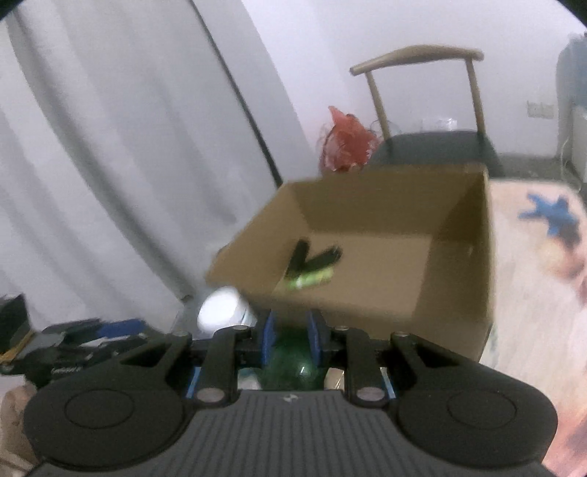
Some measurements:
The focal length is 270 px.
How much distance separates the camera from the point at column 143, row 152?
1.013m.
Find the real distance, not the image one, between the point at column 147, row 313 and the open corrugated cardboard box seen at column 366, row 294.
1.071m.
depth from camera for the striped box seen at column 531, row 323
No striped box in this image.
